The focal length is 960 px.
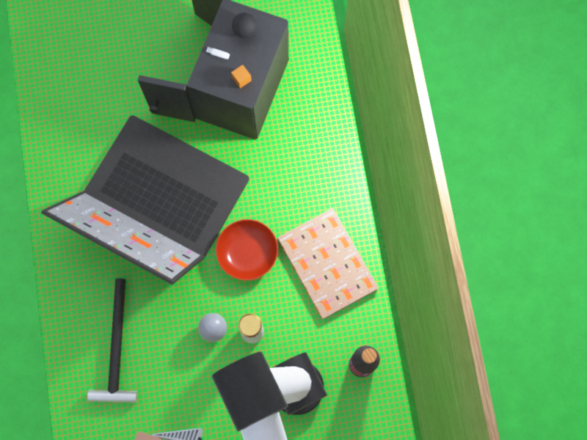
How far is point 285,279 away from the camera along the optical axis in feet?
7.456

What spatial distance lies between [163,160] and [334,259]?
0.478 m

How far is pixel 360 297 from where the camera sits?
224.2 cm

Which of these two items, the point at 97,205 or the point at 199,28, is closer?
the point at 97,205

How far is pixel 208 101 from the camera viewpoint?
2198mm

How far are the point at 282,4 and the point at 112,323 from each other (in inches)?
35.53

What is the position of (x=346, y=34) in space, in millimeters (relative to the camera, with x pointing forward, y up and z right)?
(3220, 624, 178)

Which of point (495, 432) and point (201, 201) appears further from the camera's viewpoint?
point (201, 201)

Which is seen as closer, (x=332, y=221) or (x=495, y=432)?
(x=495, y=432)

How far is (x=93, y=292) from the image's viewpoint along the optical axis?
2266mm

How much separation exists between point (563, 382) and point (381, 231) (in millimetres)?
740

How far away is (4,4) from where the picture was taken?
330.6 centimetres

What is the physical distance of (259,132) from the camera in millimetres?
2342

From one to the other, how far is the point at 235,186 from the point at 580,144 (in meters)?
1.410

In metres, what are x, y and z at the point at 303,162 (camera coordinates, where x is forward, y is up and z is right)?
(2.338, 0.140, 0.024)

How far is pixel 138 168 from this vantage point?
2.323 metres

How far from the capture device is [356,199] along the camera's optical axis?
7.601 feet
